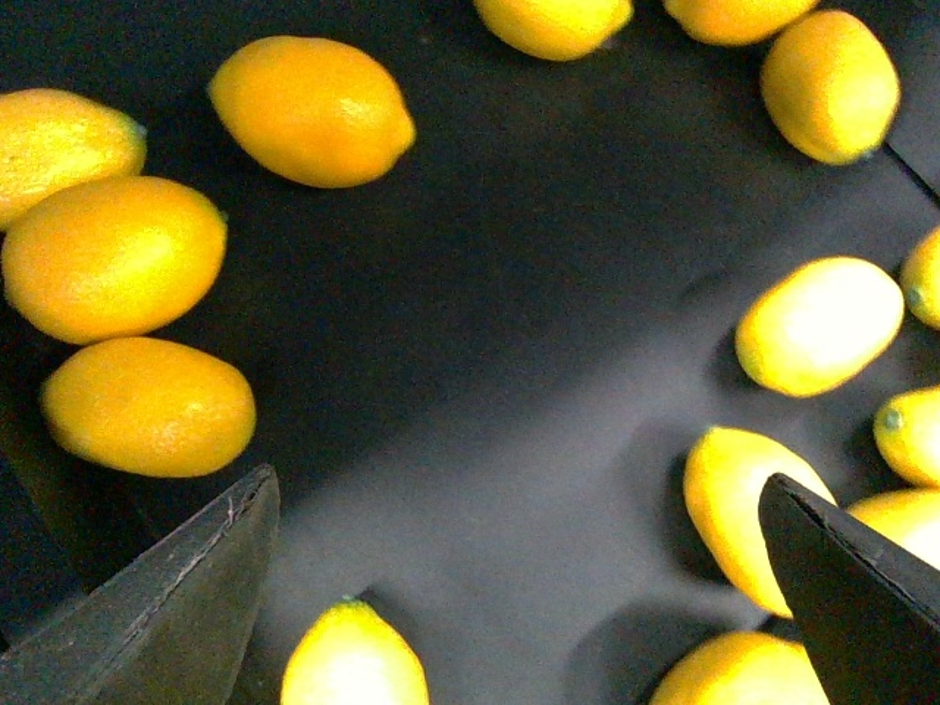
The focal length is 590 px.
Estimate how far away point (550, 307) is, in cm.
29.4
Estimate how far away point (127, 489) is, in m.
0.251
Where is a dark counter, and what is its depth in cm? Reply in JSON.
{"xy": [500, 250], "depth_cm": 29.9}
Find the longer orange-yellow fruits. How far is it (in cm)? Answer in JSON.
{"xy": [116, 260], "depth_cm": 21.9}
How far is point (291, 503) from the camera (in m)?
0.258
